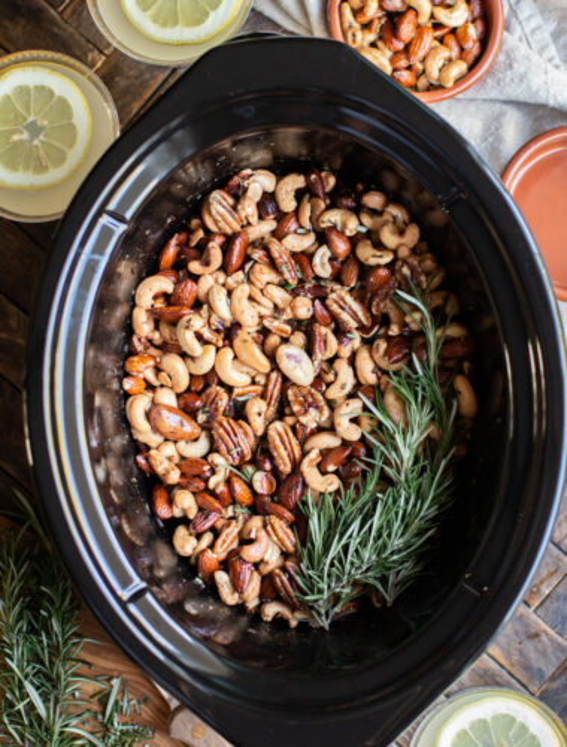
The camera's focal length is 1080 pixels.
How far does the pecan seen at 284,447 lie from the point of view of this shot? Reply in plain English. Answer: Seen from the camera, the pecan seen at 284,447 lies at a depth of 537 mm.
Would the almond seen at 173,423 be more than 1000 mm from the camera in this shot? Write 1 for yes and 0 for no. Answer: 0
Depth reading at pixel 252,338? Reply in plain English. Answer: The camera depth at pixel 252,338 is 541 mm.
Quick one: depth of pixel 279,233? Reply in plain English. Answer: The camera sees pixel 279,233 at a depth of 544 mm.
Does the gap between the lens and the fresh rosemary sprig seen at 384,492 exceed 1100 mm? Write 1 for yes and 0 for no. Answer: 0
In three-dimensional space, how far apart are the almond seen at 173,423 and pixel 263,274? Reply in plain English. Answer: The distance separating the almond seen at 173,423 and pixel 263,274 is roughly 86 mm.
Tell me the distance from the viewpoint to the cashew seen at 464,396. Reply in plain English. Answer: Along the camera's viewing axis, the cashew seen at 464,396 is 520 mm out.
